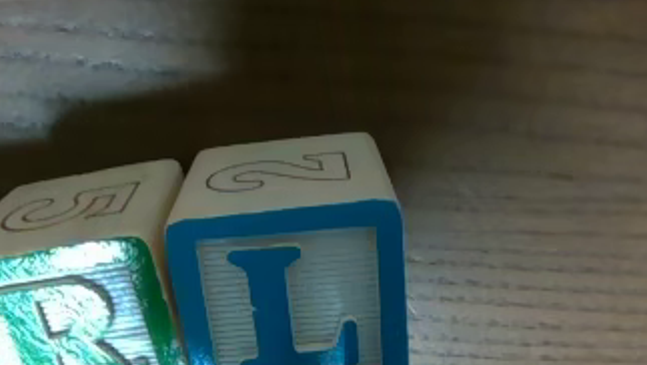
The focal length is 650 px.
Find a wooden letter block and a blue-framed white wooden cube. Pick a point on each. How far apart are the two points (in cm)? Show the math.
Wooden letter block: pixel (51, 307), depth ≈ 8.4 cm
Blue-framed white wooden cube: pixel (287, 229), depth ≈ 8.0 cm
Offset across the image ≈ 3.2 cm
Depth offset = 8.4 - 8.0 = 0.4 cm
Distance = sqrt(offset across the image^2 + depth offset^2) = sqrt(3.2^2 + 0.4^2) = 3.2 cm
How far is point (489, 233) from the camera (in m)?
0.115
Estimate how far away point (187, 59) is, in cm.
10.2
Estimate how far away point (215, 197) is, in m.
0.086
